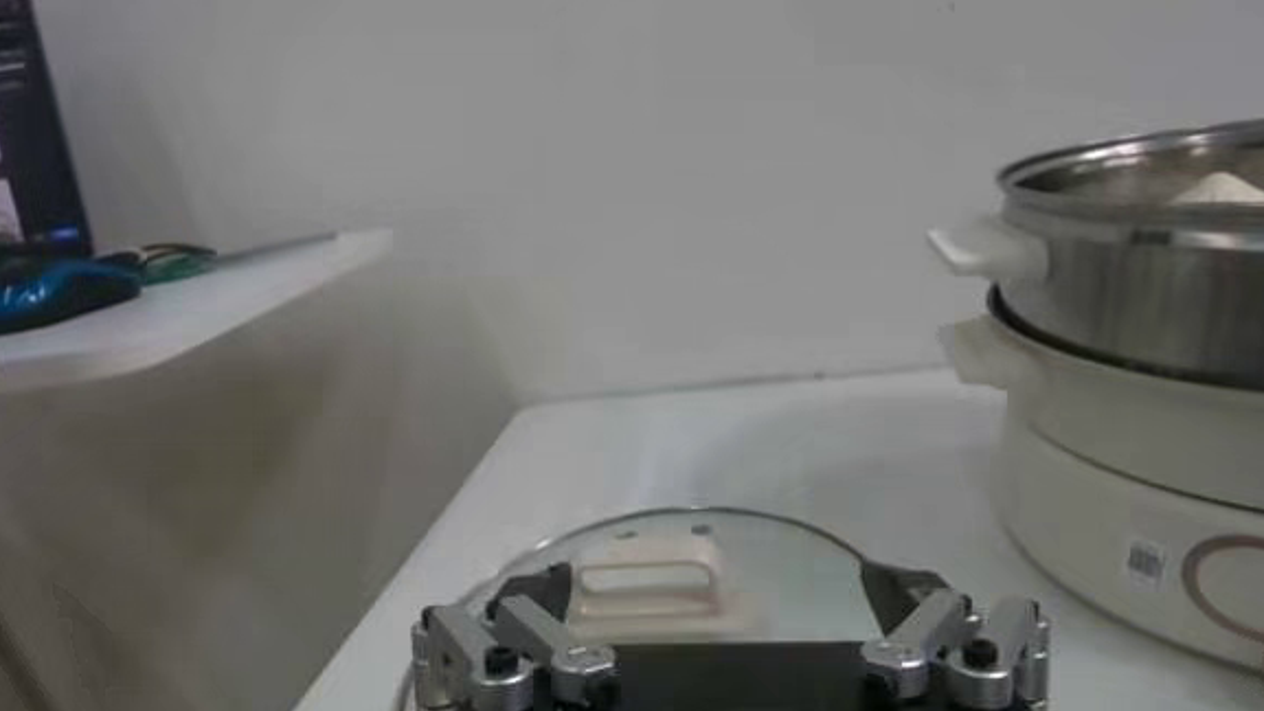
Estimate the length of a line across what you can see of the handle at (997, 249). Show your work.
Physical span ≈ 5.5 cm
Endpoints: (933, 249), (1045, 249)
Span in pixels = 1045 − 933 = 112 px
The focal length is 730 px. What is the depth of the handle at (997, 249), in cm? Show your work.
Distance = focal length × physical span / span in pixels = 730 × 5.5 / 112 = 35.8 cm
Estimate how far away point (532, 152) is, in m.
0.693
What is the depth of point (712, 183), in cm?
68.4
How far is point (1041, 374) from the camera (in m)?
0.366
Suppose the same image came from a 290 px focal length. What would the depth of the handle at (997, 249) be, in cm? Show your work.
Distance = focal length × physical span / span in pixels = 290 × 5.5 / 112 = 14.2 cm
